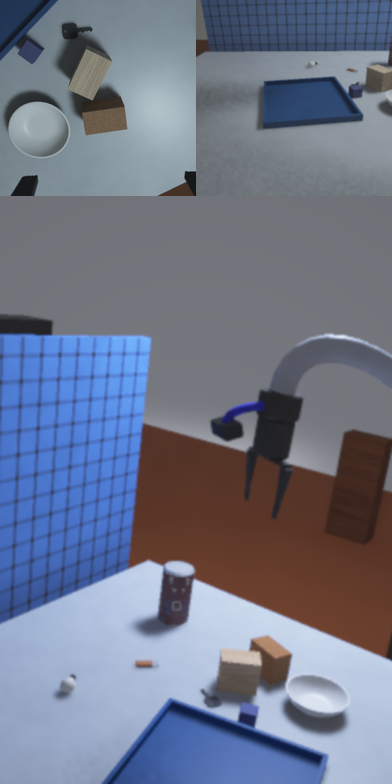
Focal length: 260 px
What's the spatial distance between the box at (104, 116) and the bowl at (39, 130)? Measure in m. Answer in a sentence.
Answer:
It comes to 0.141 m.
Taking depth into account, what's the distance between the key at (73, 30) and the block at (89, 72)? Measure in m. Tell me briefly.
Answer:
About 0.089 m.
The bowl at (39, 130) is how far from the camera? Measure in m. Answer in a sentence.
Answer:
I'd say 0.499 m.
